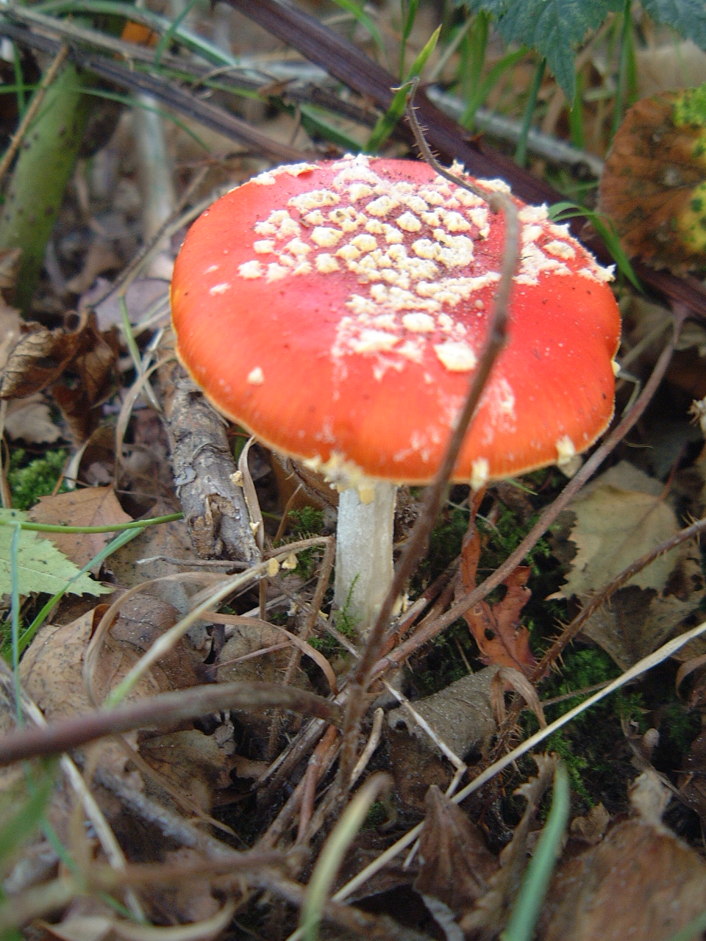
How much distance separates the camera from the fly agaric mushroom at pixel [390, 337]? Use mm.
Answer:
160 mm.
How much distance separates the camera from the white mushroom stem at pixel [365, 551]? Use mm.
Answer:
214 mm.
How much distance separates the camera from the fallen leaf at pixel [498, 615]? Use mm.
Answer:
213 mm.
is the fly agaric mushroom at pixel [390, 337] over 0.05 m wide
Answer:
Yes.
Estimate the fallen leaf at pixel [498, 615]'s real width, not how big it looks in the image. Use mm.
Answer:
17 mm.
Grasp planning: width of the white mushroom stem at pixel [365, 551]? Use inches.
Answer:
0.6 in.
